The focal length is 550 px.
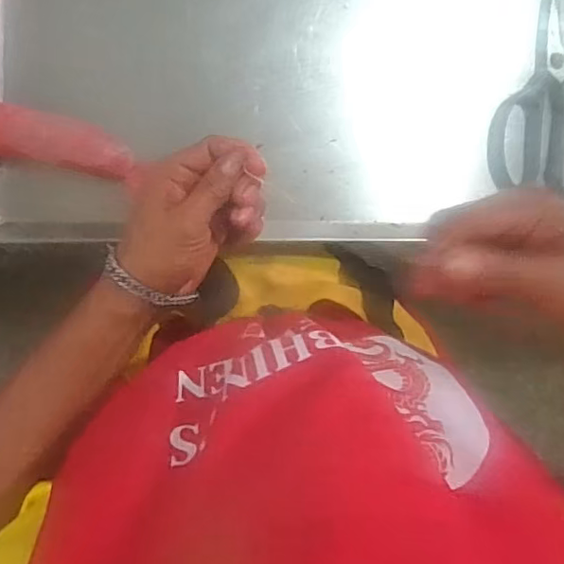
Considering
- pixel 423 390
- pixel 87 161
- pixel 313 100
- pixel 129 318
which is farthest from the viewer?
pixel 313 100

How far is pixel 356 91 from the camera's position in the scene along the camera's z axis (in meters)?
0.47

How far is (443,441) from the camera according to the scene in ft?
0.81

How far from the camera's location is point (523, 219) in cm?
28.3

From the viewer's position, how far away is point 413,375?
279 mm

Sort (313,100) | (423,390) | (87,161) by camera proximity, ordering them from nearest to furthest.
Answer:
(423,390)
(87,161)
(313,100)

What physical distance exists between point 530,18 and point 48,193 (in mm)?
462

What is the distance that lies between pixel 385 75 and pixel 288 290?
215 millimetres

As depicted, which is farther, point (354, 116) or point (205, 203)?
point (354, 116)

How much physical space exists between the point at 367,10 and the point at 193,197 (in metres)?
0.25

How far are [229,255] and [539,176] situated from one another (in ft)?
1.06

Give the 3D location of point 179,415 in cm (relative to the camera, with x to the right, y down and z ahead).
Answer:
(-4.7, 5.9, 26.5)

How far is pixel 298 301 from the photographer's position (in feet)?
1.33

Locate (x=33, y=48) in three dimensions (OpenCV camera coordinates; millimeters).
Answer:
(-191, -181, 400)

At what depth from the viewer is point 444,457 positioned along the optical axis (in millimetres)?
242

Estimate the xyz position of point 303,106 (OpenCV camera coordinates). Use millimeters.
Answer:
(18, -154, 457)

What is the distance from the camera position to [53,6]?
15.70 inches

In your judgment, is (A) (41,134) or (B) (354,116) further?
(B) (354,116)

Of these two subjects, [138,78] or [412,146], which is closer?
[138,78]

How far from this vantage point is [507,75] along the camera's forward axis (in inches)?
19.15

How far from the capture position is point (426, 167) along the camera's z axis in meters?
0.49

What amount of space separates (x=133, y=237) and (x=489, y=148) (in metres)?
0.34

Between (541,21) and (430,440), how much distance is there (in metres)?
0.43
